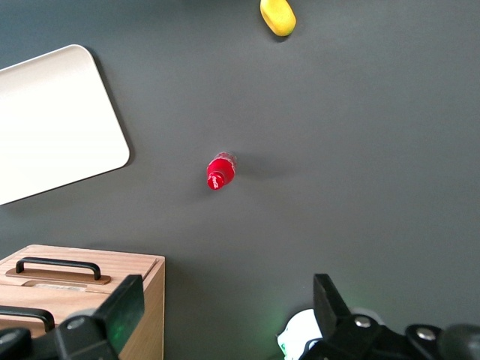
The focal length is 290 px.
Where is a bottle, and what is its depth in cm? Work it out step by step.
Pixel: (220, 169)
Edges: (210, 163), (232, 178)
Size in pixels = sqrt((232 - 210)**2 + (178 - 163)**2) = 27 px
Actual size ~ 5.0 cm
Distance from the camera = focal length * actual size / size in pixels = 290 * 5.0 / 27 = 53.7 cm
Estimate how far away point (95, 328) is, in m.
0.102
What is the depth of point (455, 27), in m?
0.576
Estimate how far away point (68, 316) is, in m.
0.470
